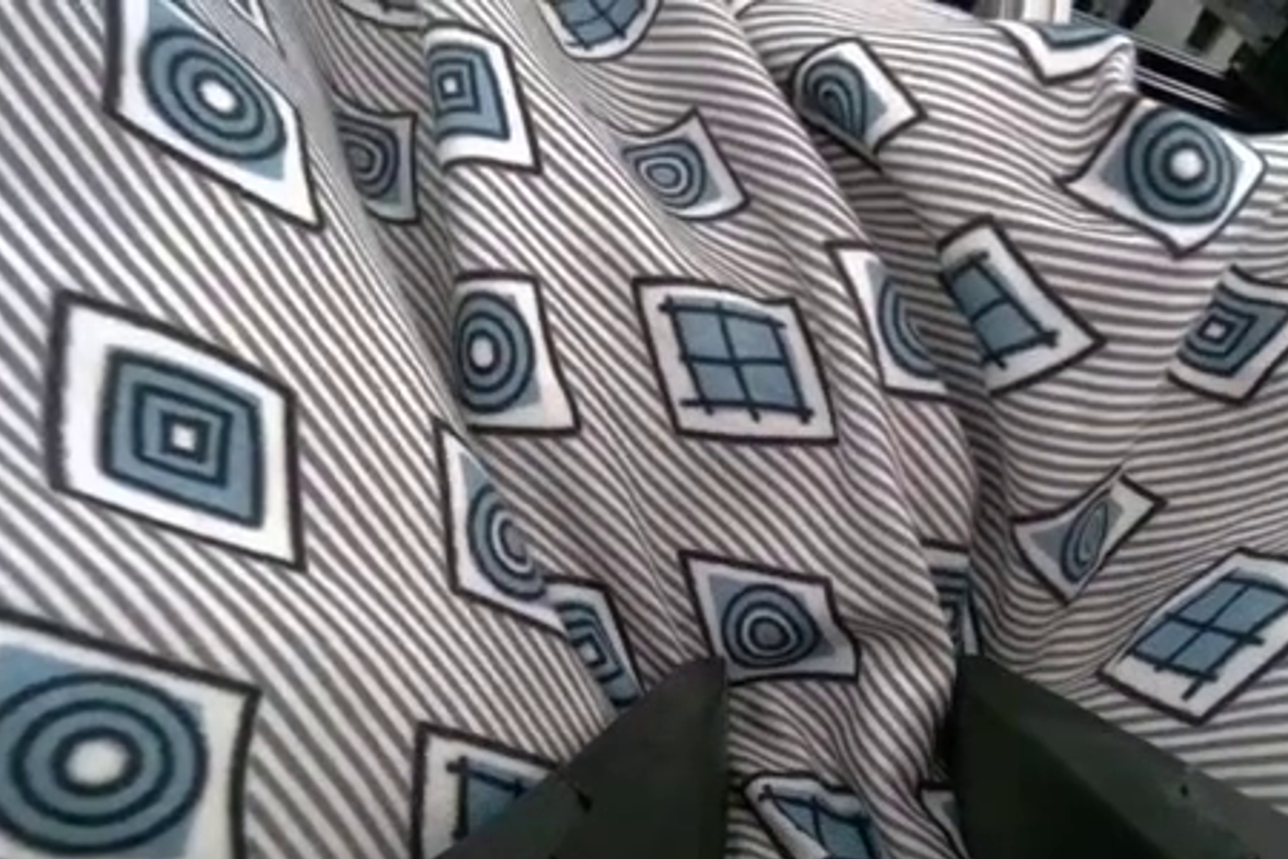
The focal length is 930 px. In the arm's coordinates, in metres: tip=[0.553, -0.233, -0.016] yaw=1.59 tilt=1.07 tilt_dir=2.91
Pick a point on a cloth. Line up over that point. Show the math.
Cloth: pixel (834, 645)
Going straight down, the gripper lands at: (837, 686)
Error right in the image ~ -0.005 m
Error up in the image ~ 0.000 m
Image right, in the arm's axes = (cos(yaw), sin(yaw)) = (cos(1.59), sin(1.59)) = (-0.019, 1.000)
Image up, in the arm's axes = (-sin(yaw), cos(yaw)) = (-1.000, -0.019)
Move = error right * image right + error up * image up = -0.005 * (-0.019, 1.000) + 0.000 * (-1.000, -0.019) = (0.000, -0.005) m
Goal = tip + move = (0.553, -0.233) + (0.000, -0.005) = (0.553, -0.238) m
Length of the move = sqrt(0.000**2 + (-0.005)**2) = 0.005 m
Lined up before the move (within 0.02 m)? 0.005 < 0.02, so yes
